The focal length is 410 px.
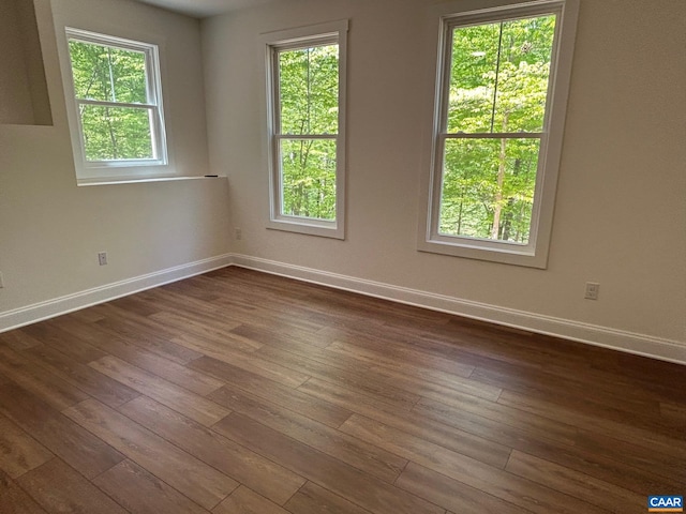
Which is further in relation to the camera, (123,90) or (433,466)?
(123,90)

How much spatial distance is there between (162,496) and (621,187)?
10.0ft

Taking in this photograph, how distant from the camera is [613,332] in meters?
2.84

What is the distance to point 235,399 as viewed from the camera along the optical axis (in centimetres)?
221

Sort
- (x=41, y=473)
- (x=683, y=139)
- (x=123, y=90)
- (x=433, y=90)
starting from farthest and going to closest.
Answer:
(x=123, y=90)
(x=433, y=90)
(x=683, y=139)
(x=41, y=473)

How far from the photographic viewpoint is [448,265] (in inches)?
133

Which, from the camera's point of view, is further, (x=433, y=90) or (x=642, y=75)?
(x=433, y=90)

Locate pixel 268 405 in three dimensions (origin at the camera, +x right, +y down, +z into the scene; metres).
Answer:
(-0.39, 0.79, 2.17)

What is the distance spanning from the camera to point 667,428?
2.02 metres

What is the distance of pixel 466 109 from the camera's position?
3133mm

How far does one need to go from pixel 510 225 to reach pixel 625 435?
5.29ft

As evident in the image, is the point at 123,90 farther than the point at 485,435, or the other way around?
the point at 123,90

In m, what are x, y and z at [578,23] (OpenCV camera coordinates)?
(1.49, -1.48, 2.59)

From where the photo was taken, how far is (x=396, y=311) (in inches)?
137

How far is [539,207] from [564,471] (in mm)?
1819

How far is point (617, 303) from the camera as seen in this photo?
9.18ft

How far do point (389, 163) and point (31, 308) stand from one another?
3.05 m

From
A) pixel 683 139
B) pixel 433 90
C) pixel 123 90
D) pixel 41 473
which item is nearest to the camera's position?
pixel 41 473

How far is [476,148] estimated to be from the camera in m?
3.14

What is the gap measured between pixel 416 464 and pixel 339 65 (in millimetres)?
3133

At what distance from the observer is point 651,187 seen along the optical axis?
2576 mm

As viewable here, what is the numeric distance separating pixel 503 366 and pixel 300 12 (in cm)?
337

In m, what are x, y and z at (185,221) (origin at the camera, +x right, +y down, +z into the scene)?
(-1.63, -0.37, 4.25)
